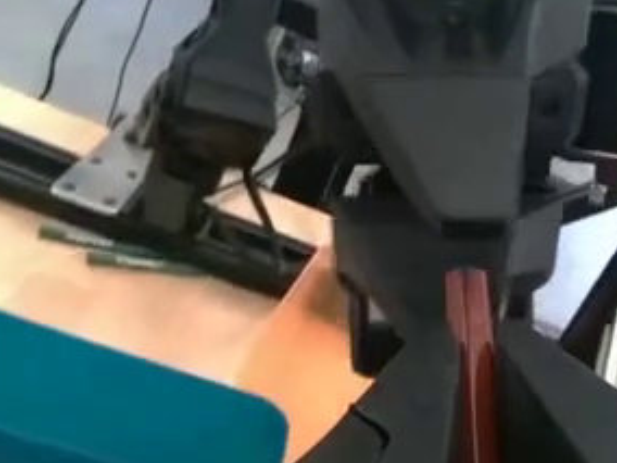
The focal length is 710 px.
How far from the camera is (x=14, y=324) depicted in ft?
1.19

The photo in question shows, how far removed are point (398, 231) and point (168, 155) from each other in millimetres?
417

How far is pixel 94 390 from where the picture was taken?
0.37 meters

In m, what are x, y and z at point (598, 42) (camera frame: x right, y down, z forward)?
(0.078, -0.051, 0.180)

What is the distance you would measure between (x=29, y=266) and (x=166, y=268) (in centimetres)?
9.4

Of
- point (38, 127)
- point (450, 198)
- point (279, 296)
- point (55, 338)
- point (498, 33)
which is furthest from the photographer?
point (38, 127)

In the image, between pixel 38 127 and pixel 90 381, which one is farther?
pixel 38 127

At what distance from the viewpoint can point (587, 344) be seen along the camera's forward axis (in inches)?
22.12

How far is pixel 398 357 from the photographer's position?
0.297 ft

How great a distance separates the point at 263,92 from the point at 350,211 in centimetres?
35.7

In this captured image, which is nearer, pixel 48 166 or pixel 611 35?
pixel 611 35

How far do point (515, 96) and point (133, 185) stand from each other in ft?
1.65

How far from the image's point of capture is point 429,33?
0.463 ft

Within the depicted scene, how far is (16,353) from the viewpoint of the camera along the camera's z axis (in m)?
0.37

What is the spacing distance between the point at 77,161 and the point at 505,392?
0.56 m

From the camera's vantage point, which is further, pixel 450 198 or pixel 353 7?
pixel 353 7

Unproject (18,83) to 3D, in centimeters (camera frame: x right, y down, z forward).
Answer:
(-99.8, -51.7, 262.7)

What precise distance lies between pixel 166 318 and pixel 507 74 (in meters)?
0.41

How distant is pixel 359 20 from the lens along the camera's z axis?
143mm

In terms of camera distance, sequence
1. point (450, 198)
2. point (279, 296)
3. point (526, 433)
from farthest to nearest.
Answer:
point (279, 296)
point (450, 198)
point (526, 433)

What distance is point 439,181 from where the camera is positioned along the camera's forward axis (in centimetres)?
11.3

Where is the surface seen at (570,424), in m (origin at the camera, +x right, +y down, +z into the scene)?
(0.027, 0.020, 0.069)

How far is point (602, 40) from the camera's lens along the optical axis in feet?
0.59
